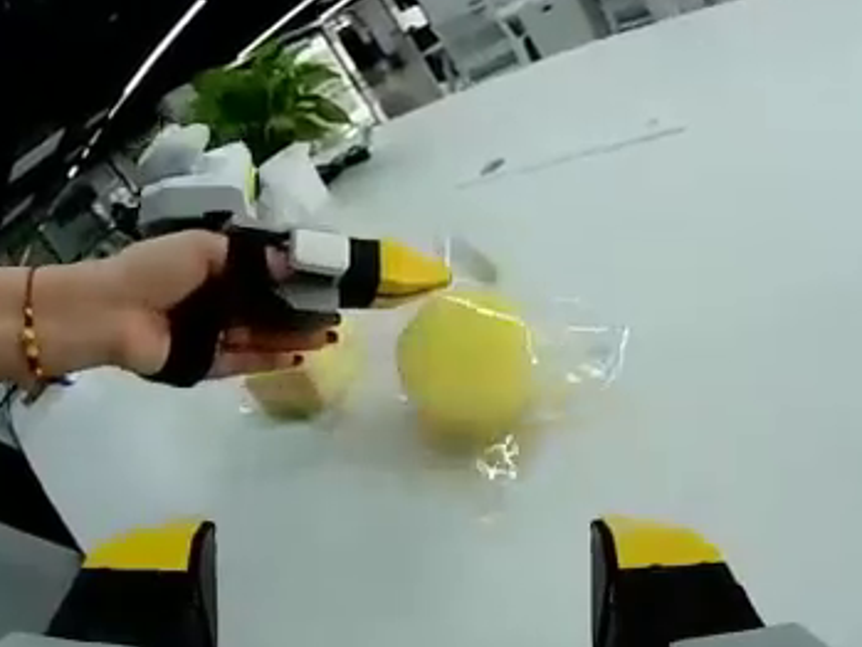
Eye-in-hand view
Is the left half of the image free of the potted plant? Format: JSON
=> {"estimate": "no"}
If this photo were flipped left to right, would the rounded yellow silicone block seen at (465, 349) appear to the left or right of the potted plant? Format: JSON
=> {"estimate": "left"}
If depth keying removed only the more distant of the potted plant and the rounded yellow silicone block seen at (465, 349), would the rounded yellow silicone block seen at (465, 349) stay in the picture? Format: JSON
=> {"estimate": "yes"}
